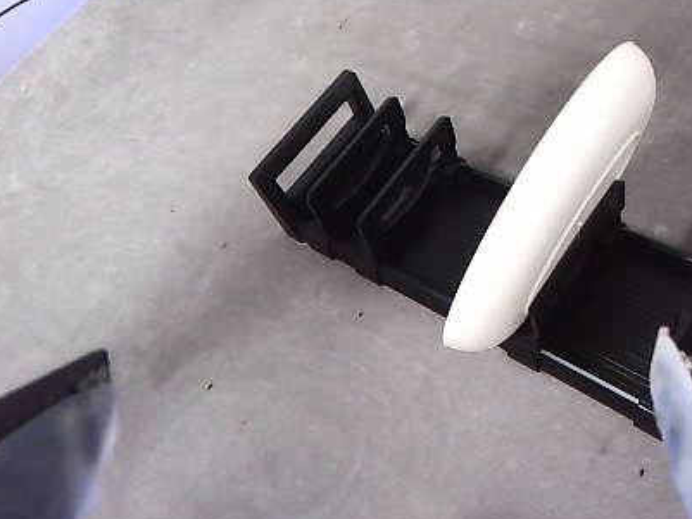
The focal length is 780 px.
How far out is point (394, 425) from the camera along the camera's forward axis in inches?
20.05

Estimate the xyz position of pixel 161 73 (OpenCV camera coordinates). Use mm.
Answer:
(-186, -189, 791)

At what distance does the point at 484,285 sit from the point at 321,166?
253mm

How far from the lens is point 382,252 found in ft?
1.84

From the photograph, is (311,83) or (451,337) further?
(311,83)

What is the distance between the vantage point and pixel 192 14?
82.8 centimetres

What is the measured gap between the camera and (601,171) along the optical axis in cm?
36.8

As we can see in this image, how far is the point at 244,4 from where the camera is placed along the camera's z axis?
2.656 feet

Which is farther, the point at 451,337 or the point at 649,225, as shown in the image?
the point at 649,225

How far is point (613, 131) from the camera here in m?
0.36

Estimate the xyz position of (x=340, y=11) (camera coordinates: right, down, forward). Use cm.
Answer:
(-0.5, -24.4, 75.5)

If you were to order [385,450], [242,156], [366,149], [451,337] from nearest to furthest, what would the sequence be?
[451,337] → [385,450] → [366,149] → [242,156]

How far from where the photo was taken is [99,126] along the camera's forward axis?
2.546 ft

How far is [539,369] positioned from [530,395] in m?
0.02

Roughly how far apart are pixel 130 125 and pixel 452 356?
41.7cm

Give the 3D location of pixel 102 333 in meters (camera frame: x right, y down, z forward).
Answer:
(-0.192, 0.058, 0.633)

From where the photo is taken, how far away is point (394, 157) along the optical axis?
1.998 feet

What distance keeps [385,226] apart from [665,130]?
0.22 m

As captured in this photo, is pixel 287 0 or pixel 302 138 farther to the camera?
pixel 287 0

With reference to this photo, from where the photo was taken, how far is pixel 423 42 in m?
0.70

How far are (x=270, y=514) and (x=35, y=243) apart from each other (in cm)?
35.6

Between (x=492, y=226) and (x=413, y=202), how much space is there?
0.698 ft

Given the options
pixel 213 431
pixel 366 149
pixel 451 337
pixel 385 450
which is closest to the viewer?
pixel 451 337
